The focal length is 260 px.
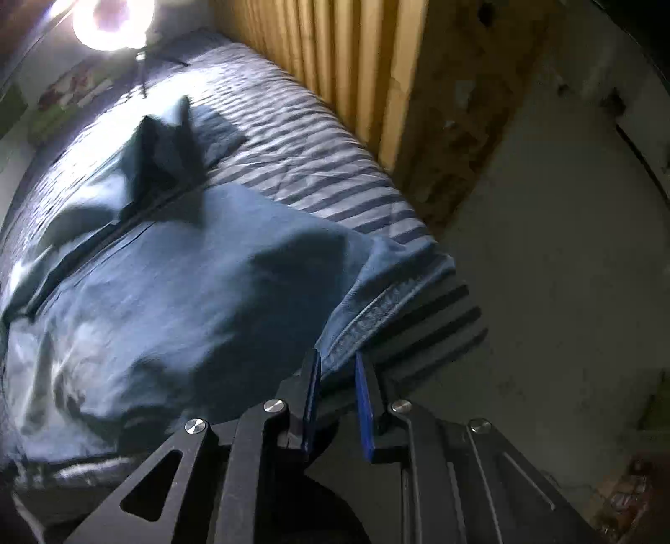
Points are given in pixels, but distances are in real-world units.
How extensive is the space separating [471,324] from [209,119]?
37.1 cm

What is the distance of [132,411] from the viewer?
4.77 inches

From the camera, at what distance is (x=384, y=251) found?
0.171 meters

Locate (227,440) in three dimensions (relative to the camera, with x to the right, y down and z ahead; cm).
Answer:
(-3.2, 4.6, 6.4)

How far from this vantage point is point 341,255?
0.595 ft

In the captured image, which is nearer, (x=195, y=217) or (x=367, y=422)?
(x=367, y=422)

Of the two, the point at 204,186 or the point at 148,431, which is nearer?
the point at 148,431

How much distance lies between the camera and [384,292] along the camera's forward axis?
0.535ft

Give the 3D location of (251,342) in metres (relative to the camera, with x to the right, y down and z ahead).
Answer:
(-0.052, 0.035, 0.157)

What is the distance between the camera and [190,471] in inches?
1.79

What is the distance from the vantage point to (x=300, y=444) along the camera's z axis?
0.209ft

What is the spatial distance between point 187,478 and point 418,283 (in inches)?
6.58

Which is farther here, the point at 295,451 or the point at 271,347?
the point at 271,347

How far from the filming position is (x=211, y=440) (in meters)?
0.061

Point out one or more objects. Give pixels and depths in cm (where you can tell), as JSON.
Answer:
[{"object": "yellow ribbed panel", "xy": [344, 62]}, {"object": "bright lamp", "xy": [111, 21]}, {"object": "striped sheet", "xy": [318, 138], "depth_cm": 26.6}]

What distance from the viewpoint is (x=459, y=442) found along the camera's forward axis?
0.060 m

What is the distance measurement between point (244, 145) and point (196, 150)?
0.197 ft

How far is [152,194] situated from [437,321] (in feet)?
1.047
